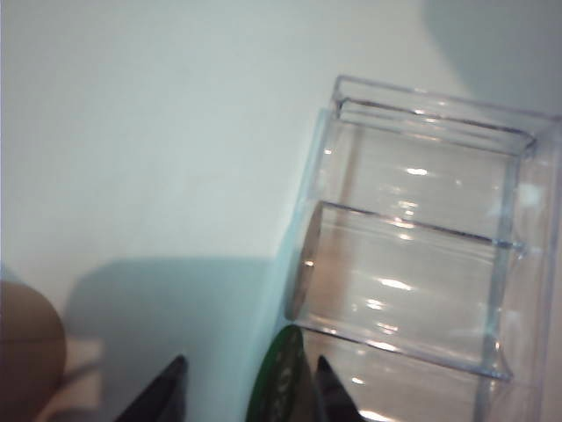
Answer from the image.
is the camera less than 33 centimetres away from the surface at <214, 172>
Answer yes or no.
yes
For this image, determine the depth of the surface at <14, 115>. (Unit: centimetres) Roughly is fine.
16
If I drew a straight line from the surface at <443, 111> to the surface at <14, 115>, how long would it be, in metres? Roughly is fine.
0.17
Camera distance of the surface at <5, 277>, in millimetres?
148
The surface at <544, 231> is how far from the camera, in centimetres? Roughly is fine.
14
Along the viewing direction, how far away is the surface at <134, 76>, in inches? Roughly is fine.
7
